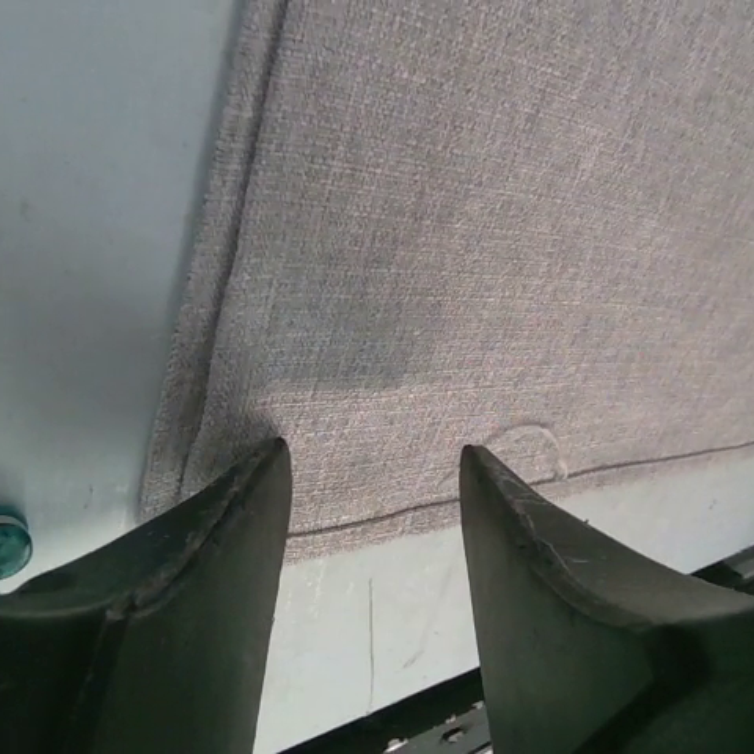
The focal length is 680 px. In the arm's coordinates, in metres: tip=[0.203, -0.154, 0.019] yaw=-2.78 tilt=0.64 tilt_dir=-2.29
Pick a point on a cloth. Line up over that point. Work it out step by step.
Cloth: pixel (600, 234)
Spot straight below the gripper: (329, 426)
Gap right in the image ≈ 0.085 m
Gap up in the image ≈ 0.029 m
Image right, in the arm's axes = (cos(yaw), sin(yaw)) = (cos(-2.78), sin(-2.78)) = (-0.935, -0.354)
Image up, in the arm's axes = (-sin(yaw), cos(yaw)) = (0.354, -0.935)
Move = gap right × image right + gap up × image up = 0.085 × (-0.935, -0.354) + 0.029 × (0.354, -0.935) = (-0.069, -0.057) m
Goal = tip + move = (0.203, -0.154) + (-0.069, -0.057) = (0.134, -0.211) m
Distance to move = √((-0.069)² + (-0.057)²) = 0.089 m
Lined up before the move (within 0.02 m)? 0.089 ≥ 0.02, so no
